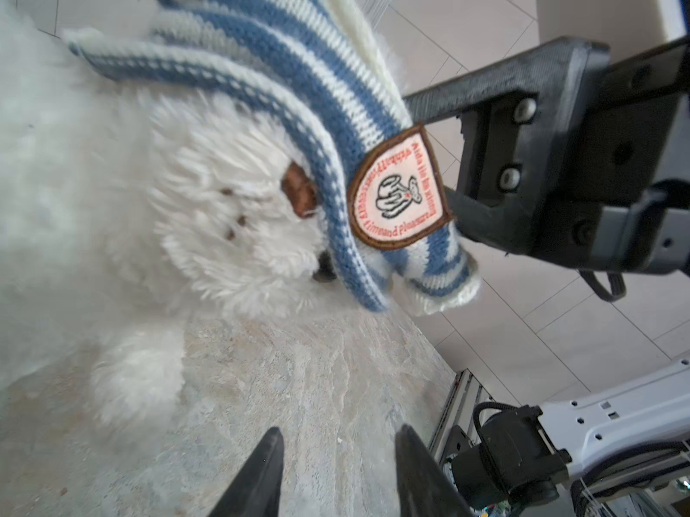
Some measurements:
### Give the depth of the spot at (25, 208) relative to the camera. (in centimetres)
8.3

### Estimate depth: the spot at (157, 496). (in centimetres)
20.8

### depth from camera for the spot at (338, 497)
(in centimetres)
29.3

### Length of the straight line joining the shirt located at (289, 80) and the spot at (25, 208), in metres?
0.084

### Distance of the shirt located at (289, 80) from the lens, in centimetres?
7.7

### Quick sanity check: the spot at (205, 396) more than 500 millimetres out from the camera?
No

